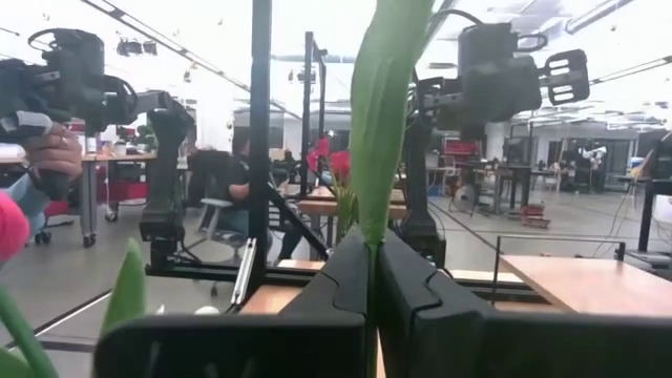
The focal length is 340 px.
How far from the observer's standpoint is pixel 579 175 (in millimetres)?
4453

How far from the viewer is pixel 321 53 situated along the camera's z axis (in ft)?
7.748

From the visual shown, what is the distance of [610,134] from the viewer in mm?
4330

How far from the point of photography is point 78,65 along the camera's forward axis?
492 mm

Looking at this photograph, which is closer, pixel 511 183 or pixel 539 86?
pixel 539 86

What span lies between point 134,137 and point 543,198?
17.573 ft

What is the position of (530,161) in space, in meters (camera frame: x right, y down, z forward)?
(2.695, -0.347, 4.674)

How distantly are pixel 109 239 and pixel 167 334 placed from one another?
4.181 meters

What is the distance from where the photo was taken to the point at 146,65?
4.404m

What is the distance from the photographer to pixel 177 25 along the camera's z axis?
4151 millimetres

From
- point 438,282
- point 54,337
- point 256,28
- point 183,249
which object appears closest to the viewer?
point 438,282

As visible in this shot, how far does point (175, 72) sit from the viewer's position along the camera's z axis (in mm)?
4448

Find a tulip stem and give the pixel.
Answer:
[380, 117]

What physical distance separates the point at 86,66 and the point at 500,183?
5056mm

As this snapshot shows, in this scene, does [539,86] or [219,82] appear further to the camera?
[219,82]

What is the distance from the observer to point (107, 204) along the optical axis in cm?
370.2

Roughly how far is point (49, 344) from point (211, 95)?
3.452 m

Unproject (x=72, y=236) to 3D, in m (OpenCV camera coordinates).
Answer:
(-2.738, 0.527, 3.525)
